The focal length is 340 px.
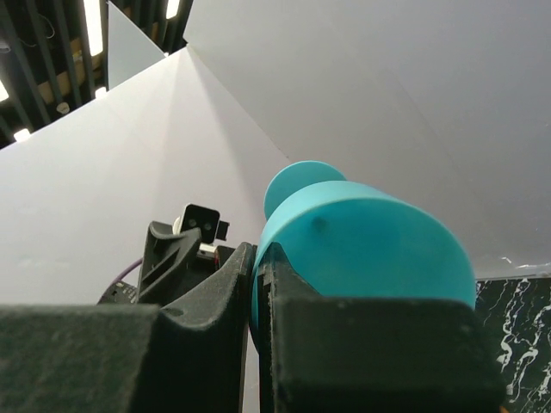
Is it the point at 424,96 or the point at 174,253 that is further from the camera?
the point at 424,96

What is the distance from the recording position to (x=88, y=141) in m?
0.806

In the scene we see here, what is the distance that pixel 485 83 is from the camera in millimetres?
552

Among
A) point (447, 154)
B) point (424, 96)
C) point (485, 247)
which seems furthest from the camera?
point (485, 247)

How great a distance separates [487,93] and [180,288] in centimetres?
58.3

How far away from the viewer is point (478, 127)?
60.4 centimetres

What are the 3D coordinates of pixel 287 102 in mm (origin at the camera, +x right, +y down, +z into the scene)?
(31, -277, 876)

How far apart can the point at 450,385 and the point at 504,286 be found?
84.4 centimetres

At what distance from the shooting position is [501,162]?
0.614 metres

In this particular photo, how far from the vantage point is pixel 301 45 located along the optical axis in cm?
74.2

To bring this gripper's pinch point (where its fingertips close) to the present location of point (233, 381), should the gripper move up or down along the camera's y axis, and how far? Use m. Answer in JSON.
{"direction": "down", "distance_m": 0.027}

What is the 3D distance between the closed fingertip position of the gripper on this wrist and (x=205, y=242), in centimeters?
24.6

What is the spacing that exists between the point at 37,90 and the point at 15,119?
1.001 feet

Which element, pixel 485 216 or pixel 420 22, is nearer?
pixel 420 22

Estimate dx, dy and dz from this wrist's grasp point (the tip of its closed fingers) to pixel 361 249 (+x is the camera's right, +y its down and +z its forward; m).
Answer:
(0.056, 0.006, 0.043)

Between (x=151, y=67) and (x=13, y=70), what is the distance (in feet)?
6.404

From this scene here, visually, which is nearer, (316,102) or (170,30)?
(316,102)

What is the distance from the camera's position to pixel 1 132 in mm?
2456

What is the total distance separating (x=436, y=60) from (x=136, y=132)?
69.1cm

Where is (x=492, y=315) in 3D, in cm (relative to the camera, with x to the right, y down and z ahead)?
(43.7, 21.4, 67.8)

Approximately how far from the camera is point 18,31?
2.069m

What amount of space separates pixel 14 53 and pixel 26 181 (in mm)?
1973

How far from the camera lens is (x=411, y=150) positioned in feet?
2.382

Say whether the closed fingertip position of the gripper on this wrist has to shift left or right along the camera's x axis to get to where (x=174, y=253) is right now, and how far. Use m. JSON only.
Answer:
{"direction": "left", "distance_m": 0.073}

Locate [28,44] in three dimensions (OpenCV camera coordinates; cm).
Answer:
(-161.3, -108.0, 218.6)

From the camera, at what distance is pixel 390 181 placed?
0.824 meters

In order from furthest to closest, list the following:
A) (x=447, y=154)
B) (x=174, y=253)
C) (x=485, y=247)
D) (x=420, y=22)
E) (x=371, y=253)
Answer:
(x=485, y=247), (x=447, y=154), (x=420, y=22), (x=174, y=253), (x=371, y=253)
